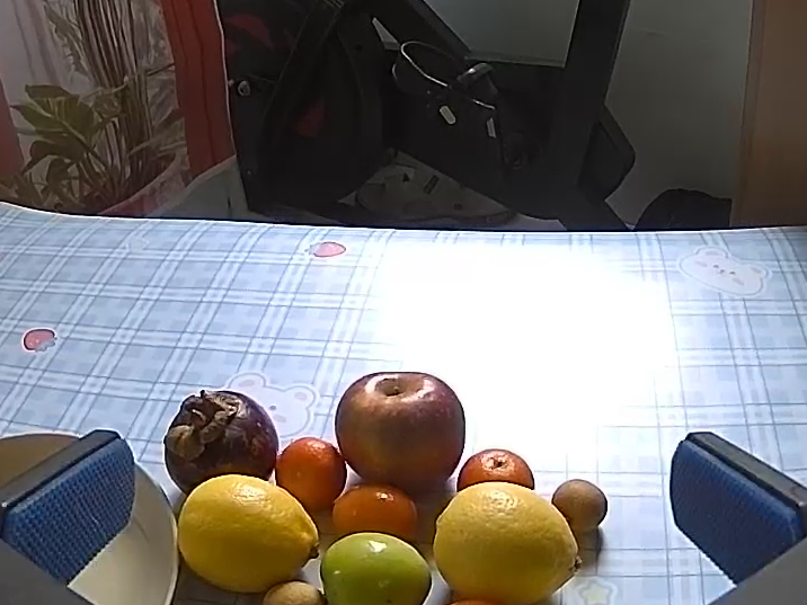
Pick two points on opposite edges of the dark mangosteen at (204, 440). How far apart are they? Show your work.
True size ≈ 5.6 cm
Edge pixels: (164, 447), (275, 428)
Apparent size = √((275 - 164)² + (447 - 428)²) = 113 px
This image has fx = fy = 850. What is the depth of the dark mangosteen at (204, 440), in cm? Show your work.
Depth = focal length × true size / apparent size = 850 × 5.6 / 113 = 42.1 cm
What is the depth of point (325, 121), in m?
1.402
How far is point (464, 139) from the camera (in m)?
1.274
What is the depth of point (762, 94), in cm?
65.1
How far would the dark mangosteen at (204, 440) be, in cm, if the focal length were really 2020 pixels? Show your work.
Depth = focal length × true size / apparent size = 2020 × 5.6 / 113 = 100.1 cm
